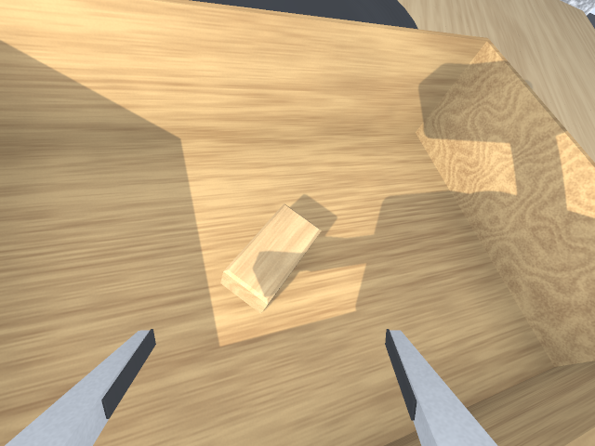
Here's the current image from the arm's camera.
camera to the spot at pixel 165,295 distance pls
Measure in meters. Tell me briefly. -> The spot at pixel 165,295 has a depth from the camera of 0.153 meters.
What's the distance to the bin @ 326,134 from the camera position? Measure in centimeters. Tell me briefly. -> Seen from the camera, the bin @ 326,134 lies at a depth of 23.9 centimeters.
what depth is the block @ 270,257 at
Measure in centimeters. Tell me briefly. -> The camera sees the block @ 270,257 at a depth of 15.7 centimeters.
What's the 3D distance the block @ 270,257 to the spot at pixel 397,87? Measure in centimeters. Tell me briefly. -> Going straight from the block @ 270,257 to the spot at pixel 397,87 covers 14.5 centimeters.
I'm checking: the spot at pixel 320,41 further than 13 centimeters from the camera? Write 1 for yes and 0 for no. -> 1
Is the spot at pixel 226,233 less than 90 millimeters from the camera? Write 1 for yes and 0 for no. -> 0
